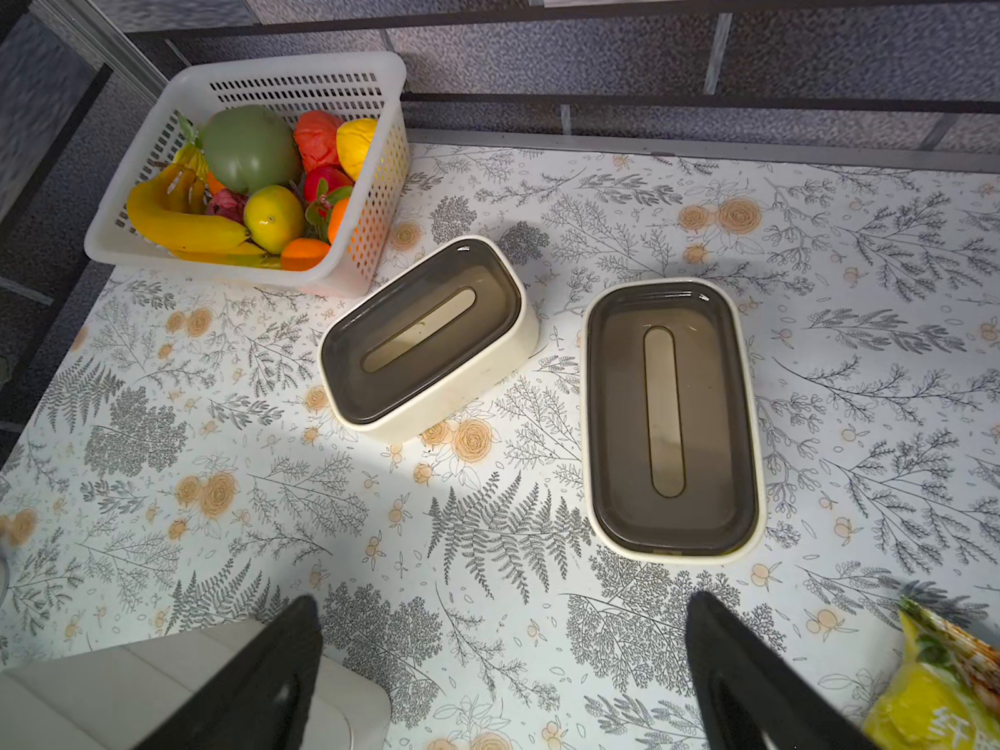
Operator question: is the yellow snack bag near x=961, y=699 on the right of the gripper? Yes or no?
yes
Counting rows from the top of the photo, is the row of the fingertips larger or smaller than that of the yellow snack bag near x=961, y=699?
smaller
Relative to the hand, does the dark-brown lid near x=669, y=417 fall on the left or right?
right
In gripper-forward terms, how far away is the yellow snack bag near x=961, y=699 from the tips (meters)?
0.079
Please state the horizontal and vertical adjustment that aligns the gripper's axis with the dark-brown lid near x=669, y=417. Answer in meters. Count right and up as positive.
[0.121, -0.071]
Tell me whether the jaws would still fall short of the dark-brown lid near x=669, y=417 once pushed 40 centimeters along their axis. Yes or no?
no
